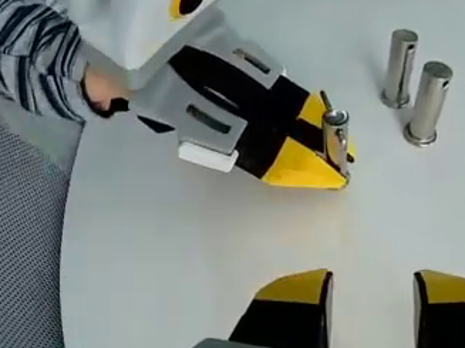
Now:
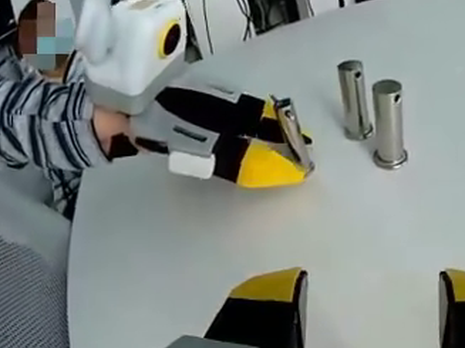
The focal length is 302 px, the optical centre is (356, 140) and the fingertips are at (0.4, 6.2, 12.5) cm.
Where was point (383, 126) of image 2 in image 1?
[424, 105]
